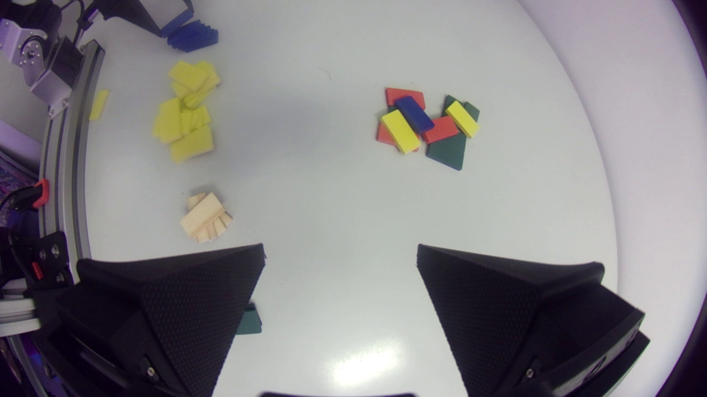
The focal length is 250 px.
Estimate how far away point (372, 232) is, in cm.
22.0
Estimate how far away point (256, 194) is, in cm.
21.1
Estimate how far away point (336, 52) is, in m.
0.255
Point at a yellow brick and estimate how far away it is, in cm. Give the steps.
Position in the image: (406, 138)
Edges: (388, 113), (413, 150)
Size in pixels = sqrt((413 - 388)**2 + (150 - 113)**2) = 45 px
True size ~ 4.3 cm
Distance = focal length * true size / size in pixels = 250 * 4.3 / 45 = 23.9 cm
